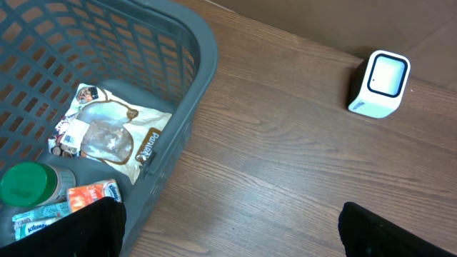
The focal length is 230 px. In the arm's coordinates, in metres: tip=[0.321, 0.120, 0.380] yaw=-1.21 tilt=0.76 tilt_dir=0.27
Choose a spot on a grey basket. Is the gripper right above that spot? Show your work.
Grey basket: at (193, 43)
Spot straight below the gripper: (210, 202)
Error right in the image ~ -0.030 m
Error up in the image ~ 0.167 m
Image right, in the arm's axes = (cos(yaw), sin(yaw)) = (cos(-1.21), sin(-1.21)) = (0.353, -0.936)
Image up, in the arm's axes = (-sin(yaw), cos(yaw)) = (0.936, 0.353)
Move = error right * image right + error up * image up = -0.030 * (0.353, -0.936) + 0.167 * (0.936, 0.353) = (0.146, 0.087) m
Target = tip + move = (0.321, 0.120) + (0.146, 0.087) = (0.467, 0.207) m
Distance to move = sqrt(0.146**2 + 0.087**2) = 0.170 m
Lined up (within 0.02 m)? 0.170 >= 0.02, so no
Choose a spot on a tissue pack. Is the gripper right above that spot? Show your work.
Tissue pack: at (36, 215)
Spot straight below the gripper: (210, 202)
Error right in the image ~ -0.293 m
Error up in the image ~ -0.025 m
Image right, in the arm's axes = (cos(yaw), sin(yaw)) = (cos(-1.21), sin(-1.21)) = (0.353, -0.936)
Image up, in the arm's axes = (-sin(yaw), cos(yaw)) = (0.936, 0.353)
Move = error right * image right + error up * image up = -0.293 * (0.353, -0.936) + (-0.025) * (0.936, 0.353) = (-0.127, 0.265) m
Target = tip + move = (0.321, 0.120) + (-0.127, 0.265) = (0.194, 0.385) m
Distance to move = sqrt((-0.127)**2 + 0.265**2) = 0.294 m
Lined up (within 0.02 m)? 0.294 >= 0.02, so no
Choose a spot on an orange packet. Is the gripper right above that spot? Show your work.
Orange packet: at (93, 193)
Spot straight below the gripper: (210, 202)
Error right in the image ~ -0.198 m
Error up in the image ~ 0.013 m
Image right, in the arm's axes = (cos(yaw), sin(yaw)) = (cos(-1.21), sin(-1.21)) = (0.353, -0.936)
Image up, in the arm's axes = (-sin(yaw), cos(yaw)) = (0.936, 0.353)
Move = error right * image right + error up * image up = -0.198 * (0.353, -0.936) + 0.013 * (0.936, 0.353) = (-0.058, 0.190) m
Target = tip + move = (0.321, 0.120) + (-0.058, 0.190) = (0.263, 0.310) m
Distance to move = sqrt((-0.058)**2 + 0.190**2) = 0.199 m
Lined up (within 0.02 m)? 0.199 >= 0.02, so no
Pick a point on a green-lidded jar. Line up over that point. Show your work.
Green-lidded jar: at (26, 183)
Spot straight below the gripper: (210, 202)
Error right in the image ~ -0.280 m
Error up in the image ~ 0.023 m
Image right, in the arm's axes = (cos(yaw), sin(yaw)) = (cos(-1.21), sin(-1.21)) = (0.353, -0.936)
Image up, in the arm's axes = (-sin(yaw), cos(yaw)) = (0.936, 0.353)
Move = error right * image right + error up * image up = -0.280 * (0.353, -0.936) + 0.023 * (0.936, 0.353) = (-0.077, 0.270) m
Target = tip + move = (0.321, 0.120) + (-0.077, 0.270) = (0.244, 0.390) m
Distance to move = sqrt((-0.077)**2 + 0.270**2) = 0.281 m
Already lined up (within 0.02 m)? 0.281 >= 0.02, so no
